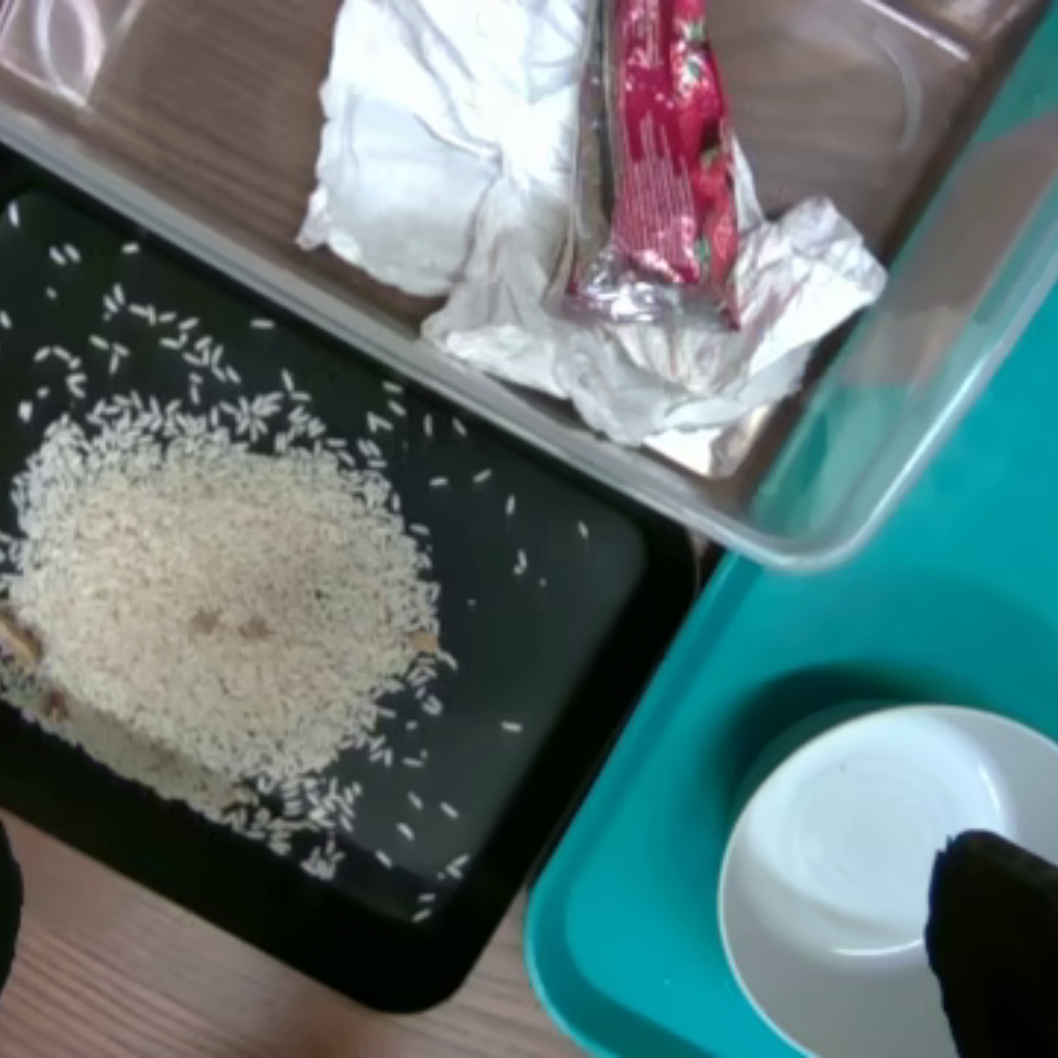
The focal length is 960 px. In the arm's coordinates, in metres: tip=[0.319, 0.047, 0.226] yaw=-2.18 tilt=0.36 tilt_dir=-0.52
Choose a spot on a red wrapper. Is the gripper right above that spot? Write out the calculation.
Red wrapper: pixel (656, 177)
Where the gripper would land: (497, 567)
Offset right in the image ≈ 0.043 m
Offset up in the image ≈ 0.115 m
Image right, in the arm's axes = (cos(yaw), sin(yaw)) = (cos(-2.18), sin(-2.18)) = (-0.572, -0.820)
Image up, in the arm's axes = (-sin(yaw), cos(yaw)) = (0.820, -0.572)
Move = offset right × image right + offset up × image up = 0.043 × (-0.572, -0.820) + 0.115 × (0.820, -0.572) = (0.070, -0.101) m
New position = tip + move = (0.319, 0.047) + (0.070, -0.101) = (0.389, -0.054) m
Distance to move = √(0.070² + (-0.101)²) = 0.123 m
Lined up (within 0.02 m)? 0.123 ≥ 0.02, so no
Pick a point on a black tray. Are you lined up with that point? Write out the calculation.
Black tray: pixel (395, 959)
Where the gripper would land: (497, 567)
Offset right in the image ≈ -0.033 m
Offset up in the image ≈ -0.136 m
Image right, in the arm's axes = (cos(yaw), sin(yaw)) = (cos(-2.18), sin(-2.18)) = (-0.572, -0.820)
Image up, in the arm's axes = (-sin(yaw), cos(yaw)) = (0.820, -0.572)
Move = offset right × image right + offset up × image up = -0.033 × (-0.572, -0.820) + (-0.136) × (0.820, -0.572) = (-0.093, 0.105) m
New position = tip + move = (0.319, 0.047) + (-0.093, 0.105) = (0.226, 0.152) m
Distance to move = √((-0.093)² + 0.105²) = 0.140 m
Lined up (within 0.02 m)? 0.140 ≥ 0.02, so no
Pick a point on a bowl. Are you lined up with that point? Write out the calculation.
Bowl: pixel (924, 774)
Where the gripper would land: (497, 567)
Offset right in the image ≈ 0.147 m
Offset up in the image ≈ -0.068 m
Image right, in the arm's axes = (cos(yaw), sin(yaw)) = (cos(-2.18), sin(-2.18)) = (-0.572, -0.820)
Image up, in the arm's axes = (-sin(yaw), cos(yaw)) = (0.820, -0.572)
Move = offset right × image right + offset up × image up = 0.147 × (-0.572, -0.820) + (-0.068) × (0.820, -0.572) = (-0.140, -0.082) m
New position = tip + move = (0.319, 0.047) + (-0.140, -0.082) = (0.179, -0.035) m
Distance to move = √((-0.140)² + (-0.082)²) = 0.162 m
Lined up (within 0.02 m)? 0.162 ≥ 0.02, so no
